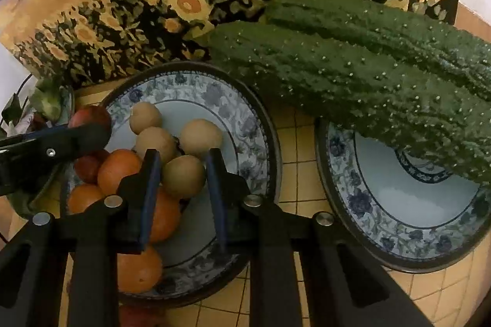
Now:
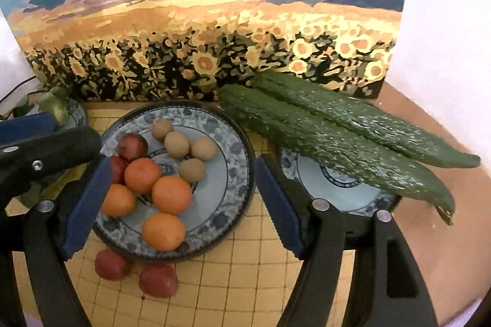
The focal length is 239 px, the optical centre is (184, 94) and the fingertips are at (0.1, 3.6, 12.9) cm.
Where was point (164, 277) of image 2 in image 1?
out of view
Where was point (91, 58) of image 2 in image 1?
[63, 36]
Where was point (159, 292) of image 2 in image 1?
out of view
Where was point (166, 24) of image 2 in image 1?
out of view
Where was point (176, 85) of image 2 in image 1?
[164, 45]
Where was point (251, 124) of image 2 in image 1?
[261, 84]
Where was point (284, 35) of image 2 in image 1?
out of view
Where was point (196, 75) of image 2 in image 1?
[184, 24]
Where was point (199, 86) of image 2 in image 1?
[194, 39]
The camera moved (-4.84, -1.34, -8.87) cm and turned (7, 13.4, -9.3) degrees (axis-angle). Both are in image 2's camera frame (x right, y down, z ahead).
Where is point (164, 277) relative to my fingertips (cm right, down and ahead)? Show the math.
Match in image 1: out of view, so can't triangulate
Depth: about 13.9 cm
Right of the camera: about -1.6 cm
Down from the camera: about 13.7 cm
Offset = (right, down, depth) - fingertips = (-1.6, 13.7, 13.9) - (0.1, 3.6, 12.9) = (-1.7, 10.1, 1.0) cm
Between the fingers? no
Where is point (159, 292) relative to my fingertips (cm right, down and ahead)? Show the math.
Match in image 1: out of view, so can't triangulate
Depth: about 13.4 cm
Right of the camera: about -1.9 cm
Down from the camera: about 15.0 cm
Offset = (right, down, depth) - fingertips = (-1.9, 15.0, 13.4) - (0.1, 3.6, 12.9) = (-2.0, 11.4, 0.5) cm
Between the fingers? no
